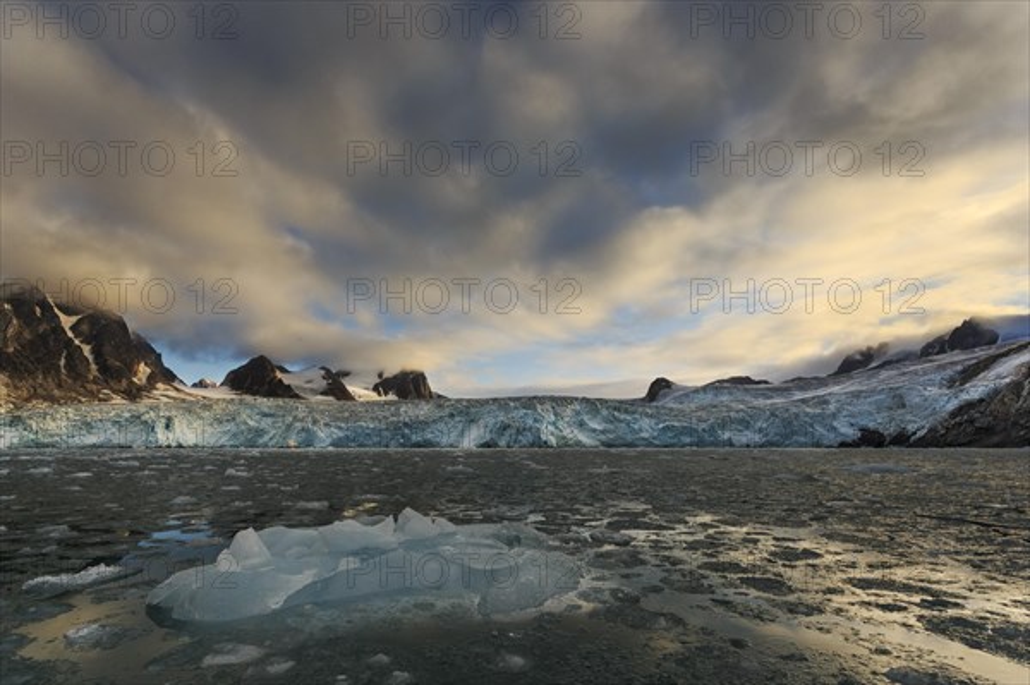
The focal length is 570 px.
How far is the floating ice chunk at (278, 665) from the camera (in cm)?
455.9
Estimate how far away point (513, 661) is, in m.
4.629
